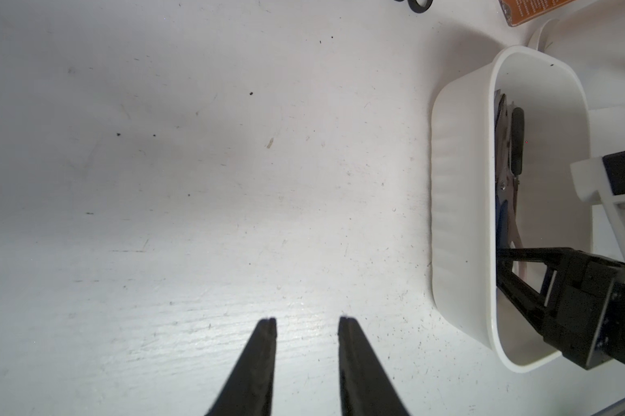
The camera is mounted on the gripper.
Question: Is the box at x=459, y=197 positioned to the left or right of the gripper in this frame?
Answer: Right.

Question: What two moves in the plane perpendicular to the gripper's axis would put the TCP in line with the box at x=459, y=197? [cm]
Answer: Right by 12.5 centimetres; down by 3.0 centimetres.

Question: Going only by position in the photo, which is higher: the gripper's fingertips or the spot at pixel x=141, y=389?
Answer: The gripper's fingertips.

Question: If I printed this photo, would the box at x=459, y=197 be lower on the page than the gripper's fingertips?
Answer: No.

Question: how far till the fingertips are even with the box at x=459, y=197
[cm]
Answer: 13.2 centimetres.

